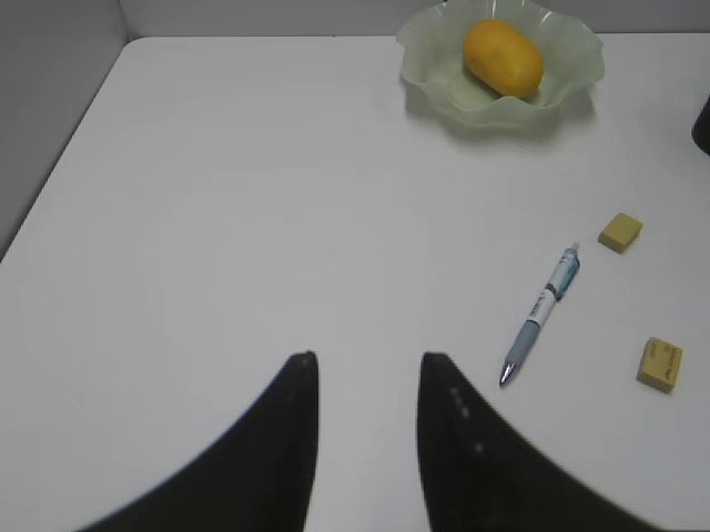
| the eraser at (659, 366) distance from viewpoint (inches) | 14.8 |
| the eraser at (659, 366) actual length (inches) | 1.3 |
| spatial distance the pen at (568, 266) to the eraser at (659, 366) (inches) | 3.8 |
